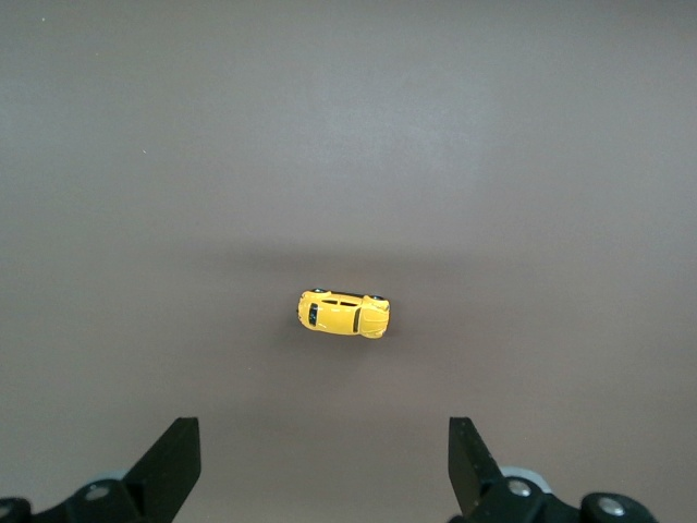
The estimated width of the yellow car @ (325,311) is 4.6 cm.
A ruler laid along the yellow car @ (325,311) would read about 10.5 cm.
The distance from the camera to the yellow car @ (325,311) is 47.0 cm.
